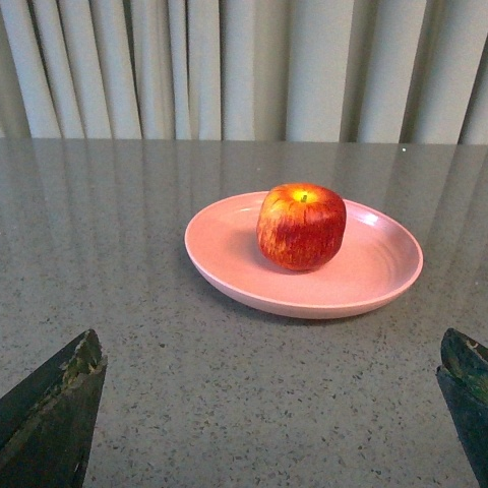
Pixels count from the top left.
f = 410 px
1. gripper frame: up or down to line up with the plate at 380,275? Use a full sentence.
To aim directly at the plate at 380,275, the end effector must shift, in its own frame, down.
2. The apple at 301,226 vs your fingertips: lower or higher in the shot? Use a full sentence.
The apple at 301,226 is higher in the shot.
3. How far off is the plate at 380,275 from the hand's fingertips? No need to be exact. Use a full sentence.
The gap from the gripper tips to the plate at 380,275 is around 26 cm.
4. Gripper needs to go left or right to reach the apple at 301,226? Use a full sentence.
From the hand's current position, the apple at 301,226 is to the right.
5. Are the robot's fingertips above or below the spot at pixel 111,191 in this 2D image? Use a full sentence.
In the 2D image, the robot's fingertips are below the spot at pixel 111,191.
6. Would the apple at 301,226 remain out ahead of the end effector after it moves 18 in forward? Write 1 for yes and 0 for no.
0
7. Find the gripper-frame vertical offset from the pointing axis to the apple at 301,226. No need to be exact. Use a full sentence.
The gripper's vertical error to the apple at 301,226, expressed in its own frame, is 7 cm down.
